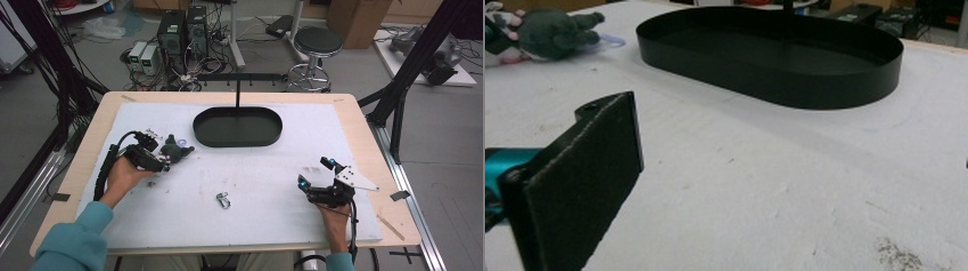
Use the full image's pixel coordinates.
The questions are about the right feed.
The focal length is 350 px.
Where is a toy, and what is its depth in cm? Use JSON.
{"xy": [546, 30], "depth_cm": 36.6}
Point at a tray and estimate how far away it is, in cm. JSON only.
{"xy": [772, 55], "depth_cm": 37.9}
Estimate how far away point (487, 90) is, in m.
0.323
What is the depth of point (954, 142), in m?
0.225
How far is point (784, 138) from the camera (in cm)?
23.5
